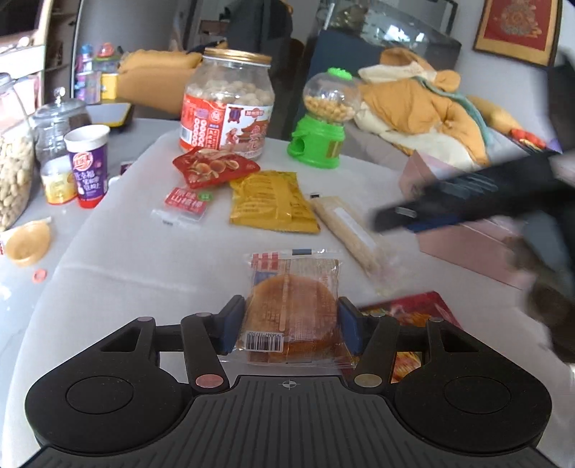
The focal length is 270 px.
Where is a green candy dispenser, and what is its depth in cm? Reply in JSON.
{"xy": [332, 98], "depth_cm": 33.6}
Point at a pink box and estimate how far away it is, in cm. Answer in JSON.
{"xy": [472, 246], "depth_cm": 25.7}
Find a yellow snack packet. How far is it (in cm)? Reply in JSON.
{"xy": [268, 198], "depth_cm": 24.2}
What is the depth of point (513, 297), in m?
0.255
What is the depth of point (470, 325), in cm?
20.1
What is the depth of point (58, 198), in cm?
34.0
